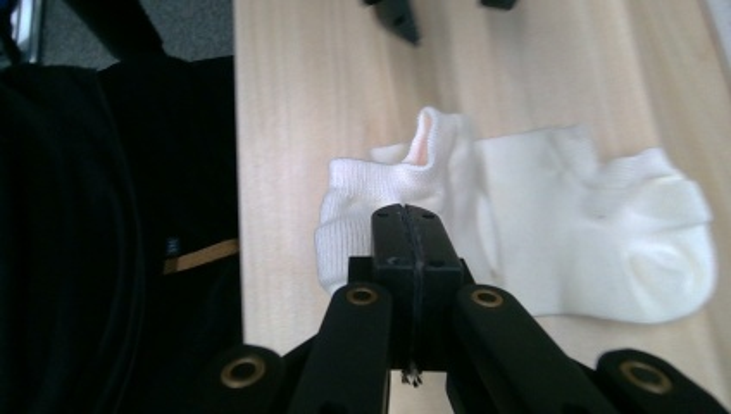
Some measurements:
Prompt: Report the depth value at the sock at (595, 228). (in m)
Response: Its depth is about 0.171 metres.

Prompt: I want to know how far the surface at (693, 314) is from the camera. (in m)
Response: Estimated at 0.160 metres.

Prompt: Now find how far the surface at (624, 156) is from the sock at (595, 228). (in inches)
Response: It comes to 1.5 inches.

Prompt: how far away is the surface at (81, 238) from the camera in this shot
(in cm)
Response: The camera is 23.5 centimetres from the surface at (81, 238).

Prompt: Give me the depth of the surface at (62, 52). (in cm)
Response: About 102.7 centimetres.

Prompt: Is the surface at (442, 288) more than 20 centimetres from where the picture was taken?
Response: Nope

